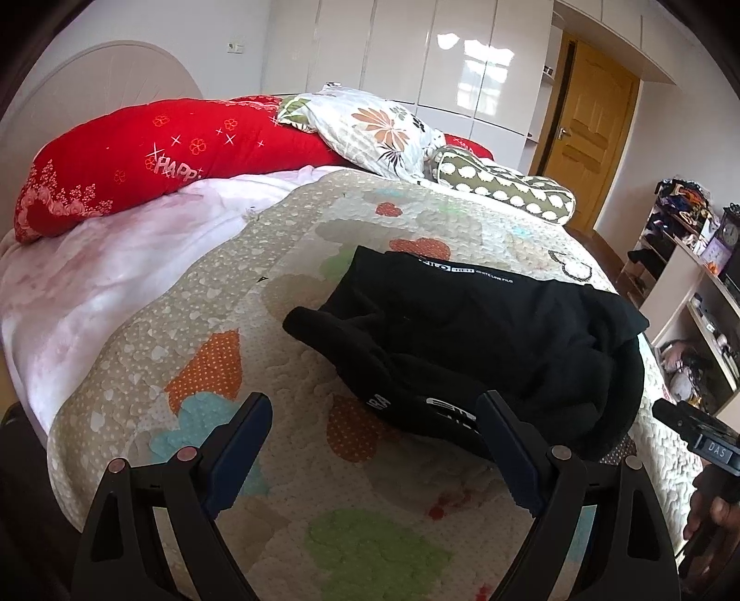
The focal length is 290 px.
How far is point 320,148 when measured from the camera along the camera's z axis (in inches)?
28.11

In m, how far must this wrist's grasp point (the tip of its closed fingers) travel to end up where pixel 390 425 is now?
0.113

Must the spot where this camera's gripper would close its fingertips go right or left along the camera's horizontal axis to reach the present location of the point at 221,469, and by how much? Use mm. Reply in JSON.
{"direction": "left", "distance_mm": 42}

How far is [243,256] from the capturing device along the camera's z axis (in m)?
0.387

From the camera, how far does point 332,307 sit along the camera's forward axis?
1.013 ft

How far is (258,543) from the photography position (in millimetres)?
142

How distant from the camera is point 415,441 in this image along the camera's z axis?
220 mm

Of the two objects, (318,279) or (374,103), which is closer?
(318,279)

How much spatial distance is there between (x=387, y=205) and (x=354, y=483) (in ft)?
1.779

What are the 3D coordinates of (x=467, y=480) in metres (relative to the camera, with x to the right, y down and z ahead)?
(0.077, 0.130, 0.198)

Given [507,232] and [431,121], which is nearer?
[507,232]

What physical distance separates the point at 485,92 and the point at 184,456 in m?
2.452

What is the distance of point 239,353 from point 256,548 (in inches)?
7.18

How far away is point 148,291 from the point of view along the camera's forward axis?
0.304 m

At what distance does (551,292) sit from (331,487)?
0.385 m

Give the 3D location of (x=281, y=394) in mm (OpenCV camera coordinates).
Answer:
(-80, 65, 237)

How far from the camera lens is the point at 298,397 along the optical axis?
0.237 meters

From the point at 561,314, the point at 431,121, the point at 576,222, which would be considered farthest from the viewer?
the point at 576,222

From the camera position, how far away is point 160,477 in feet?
0.180

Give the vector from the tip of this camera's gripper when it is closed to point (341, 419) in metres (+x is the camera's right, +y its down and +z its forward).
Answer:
(-0.026, 0.048, 0.097)

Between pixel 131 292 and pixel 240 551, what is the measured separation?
1.165 feet

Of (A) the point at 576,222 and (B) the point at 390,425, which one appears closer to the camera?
(B) the point at 390,425

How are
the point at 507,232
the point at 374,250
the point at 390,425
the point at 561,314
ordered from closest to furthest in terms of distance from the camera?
the point at 390,425, the point at 561,314, the point at 374,250, the point at 507,232

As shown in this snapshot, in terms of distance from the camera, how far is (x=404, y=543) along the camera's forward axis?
158 mm

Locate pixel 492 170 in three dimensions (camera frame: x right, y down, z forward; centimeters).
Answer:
(37.1, -46.2, 74.9)

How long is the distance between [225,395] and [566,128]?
3222mm

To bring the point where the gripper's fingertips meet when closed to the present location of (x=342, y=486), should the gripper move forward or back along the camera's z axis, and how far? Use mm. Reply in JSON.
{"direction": "forward", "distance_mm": 56}
